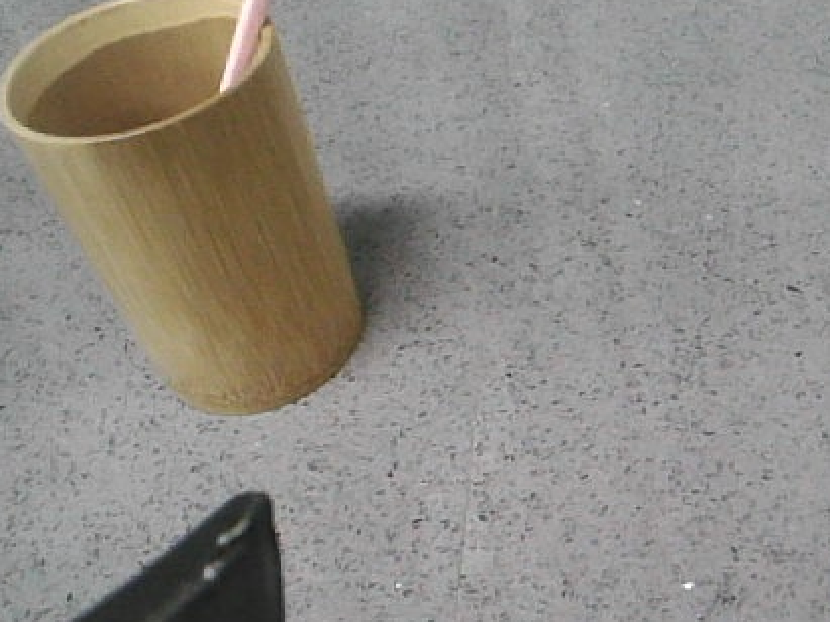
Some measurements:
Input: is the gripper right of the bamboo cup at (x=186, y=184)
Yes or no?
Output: yes
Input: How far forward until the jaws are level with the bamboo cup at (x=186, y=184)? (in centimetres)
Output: 17.8 cm
